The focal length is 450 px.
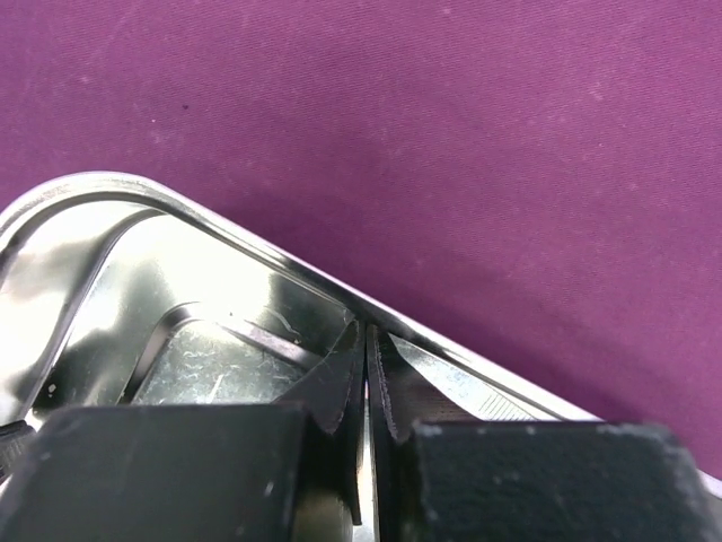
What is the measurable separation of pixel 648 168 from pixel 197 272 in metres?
0.148

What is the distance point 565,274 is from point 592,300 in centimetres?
1.4

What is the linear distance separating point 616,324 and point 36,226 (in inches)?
6.90

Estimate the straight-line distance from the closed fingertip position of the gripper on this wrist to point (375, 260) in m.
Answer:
0.025

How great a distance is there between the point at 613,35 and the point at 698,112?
1.38 inches

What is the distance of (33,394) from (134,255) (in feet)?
0.166

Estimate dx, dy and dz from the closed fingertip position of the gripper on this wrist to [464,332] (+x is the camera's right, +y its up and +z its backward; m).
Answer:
(0.035, -0.002, -0.011)

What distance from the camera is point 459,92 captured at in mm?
136

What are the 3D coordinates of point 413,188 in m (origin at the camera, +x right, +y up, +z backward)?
(0.014, 0.030, -0.146)

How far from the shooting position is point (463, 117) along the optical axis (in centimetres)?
13.8

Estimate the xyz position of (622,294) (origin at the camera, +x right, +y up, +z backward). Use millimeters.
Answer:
(87, -5, -151)

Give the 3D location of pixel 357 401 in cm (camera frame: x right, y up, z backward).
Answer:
(-0.3, -2.4, -8.8)

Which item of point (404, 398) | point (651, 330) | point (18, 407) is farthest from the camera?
point (651, 330)

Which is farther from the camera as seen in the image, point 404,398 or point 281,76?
point 281,76

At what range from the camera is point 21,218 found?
9.7 centimetres

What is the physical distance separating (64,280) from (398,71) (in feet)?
0.379

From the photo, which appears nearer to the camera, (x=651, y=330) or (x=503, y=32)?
(x=503, y=32)

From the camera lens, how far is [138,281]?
0.142m

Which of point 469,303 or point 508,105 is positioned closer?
point 508,105

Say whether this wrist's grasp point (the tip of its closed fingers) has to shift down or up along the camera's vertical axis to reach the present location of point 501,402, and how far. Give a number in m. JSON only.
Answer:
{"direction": "down", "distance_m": 0.024}

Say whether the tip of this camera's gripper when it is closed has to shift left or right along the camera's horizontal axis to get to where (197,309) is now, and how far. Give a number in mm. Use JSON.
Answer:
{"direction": "left", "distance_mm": 57}

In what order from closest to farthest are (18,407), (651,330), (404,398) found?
(404,398), (18,407), (651,330)

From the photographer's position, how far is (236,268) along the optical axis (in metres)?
0.146

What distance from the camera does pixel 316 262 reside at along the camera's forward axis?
15.8 centimetres

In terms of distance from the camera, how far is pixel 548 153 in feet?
0.455

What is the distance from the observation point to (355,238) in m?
0.153

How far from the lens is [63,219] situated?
0.352ft
